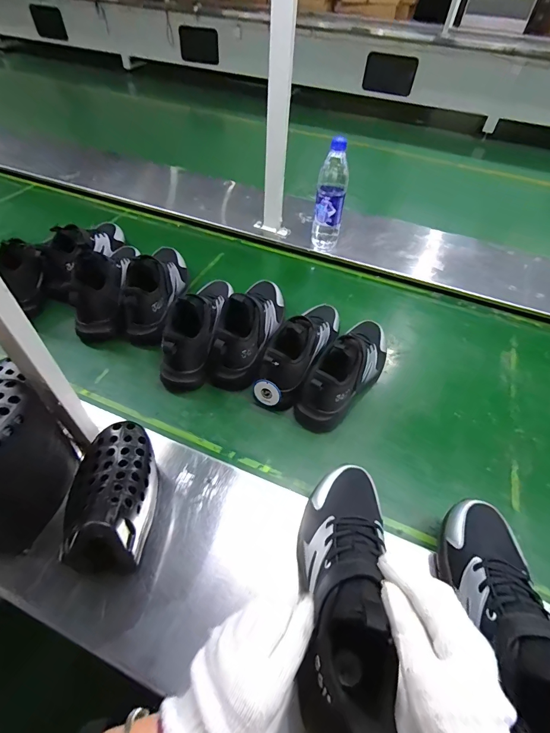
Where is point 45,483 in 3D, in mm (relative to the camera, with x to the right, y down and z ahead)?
(-265, 135, 405)

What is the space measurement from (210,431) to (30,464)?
24.3 cm

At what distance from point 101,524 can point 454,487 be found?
461 millimetres

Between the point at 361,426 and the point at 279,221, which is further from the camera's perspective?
the point at 279,221

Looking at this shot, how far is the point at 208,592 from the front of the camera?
15.86 inches

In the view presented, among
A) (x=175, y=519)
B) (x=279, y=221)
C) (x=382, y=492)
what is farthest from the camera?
(x=279, y=221)

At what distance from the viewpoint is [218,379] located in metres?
0.597

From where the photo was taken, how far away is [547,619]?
31.6 centimetres

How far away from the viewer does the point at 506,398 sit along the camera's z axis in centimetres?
63.7

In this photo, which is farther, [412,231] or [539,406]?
[412,231]

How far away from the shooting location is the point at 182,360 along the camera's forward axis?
569 mm

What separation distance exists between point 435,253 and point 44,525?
94.8cm

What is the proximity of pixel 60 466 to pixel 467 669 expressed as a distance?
1.449 ft

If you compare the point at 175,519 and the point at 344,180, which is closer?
the point at 175,519

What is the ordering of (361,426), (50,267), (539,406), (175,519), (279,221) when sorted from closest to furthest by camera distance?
(175,519) → (361,426) → (539,406) → (50,267) → (279,221)

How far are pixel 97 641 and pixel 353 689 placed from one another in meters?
0.257

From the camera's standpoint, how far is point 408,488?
1.677 ft

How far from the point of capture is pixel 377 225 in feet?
3.122

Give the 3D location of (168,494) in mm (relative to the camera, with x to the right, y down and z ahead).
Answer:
(-140, 169, 465)

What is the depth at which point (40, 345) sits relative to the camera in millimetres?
360

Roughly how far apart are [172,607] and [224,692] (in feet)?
0.409

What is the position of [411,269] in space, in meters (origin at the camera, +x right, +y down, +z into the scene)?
(0.343, -0.242, 0.879)

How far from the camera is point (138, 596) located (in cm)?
38.5
